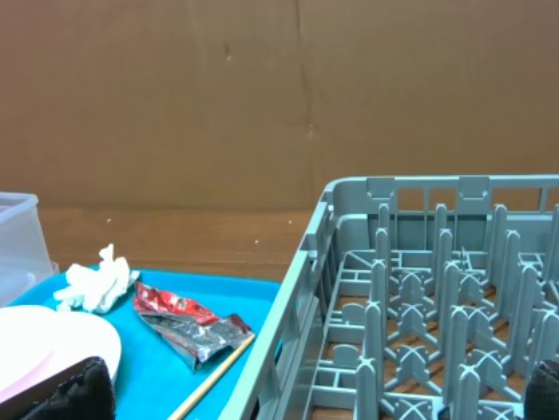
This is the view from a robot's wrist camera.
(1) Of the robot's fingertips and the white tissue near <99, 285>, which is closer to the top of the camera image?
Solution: the white tissue near <99, 285>
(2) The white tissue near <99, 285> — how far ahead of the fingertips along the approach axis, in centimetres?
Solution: 30.7 centimetres
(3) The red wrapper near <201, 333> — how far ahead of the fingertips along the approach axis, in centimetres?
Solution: 22.5 centimetres
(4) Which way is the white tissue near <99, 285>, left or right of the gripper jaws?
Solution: left
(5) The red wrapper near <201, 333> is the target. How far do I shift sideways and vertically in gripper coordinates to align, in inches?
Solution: left 4.0 inches, then down 6.7 inches
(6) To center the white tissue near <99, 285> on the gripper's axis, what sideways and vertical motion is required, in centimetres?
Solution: left 22.8 centimetres, then down 17.4 centimetres
